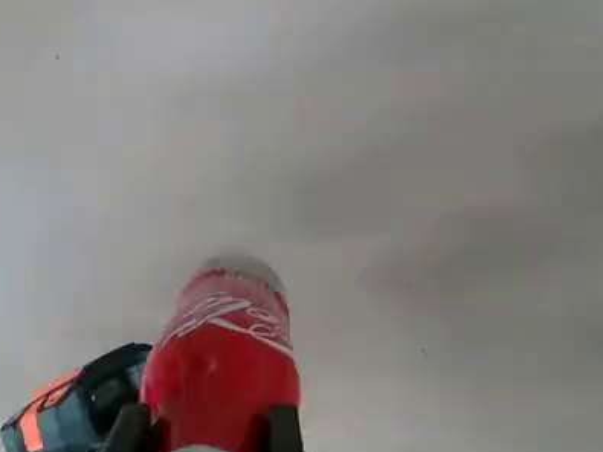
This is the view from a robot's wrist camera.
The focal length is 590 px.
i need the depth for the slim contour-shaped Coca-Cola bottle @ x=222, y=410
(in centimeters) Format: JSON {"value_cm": 14.8}
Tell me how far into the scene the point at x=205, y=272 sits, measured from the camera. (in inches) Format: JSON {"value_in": 10.0}
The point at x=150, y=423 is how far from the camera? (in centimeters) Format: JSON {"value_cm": 14.0}
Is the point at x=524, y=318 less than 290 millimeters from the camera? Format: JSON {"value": false}
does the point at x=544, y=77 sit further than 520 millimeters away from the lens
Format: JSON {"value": false}
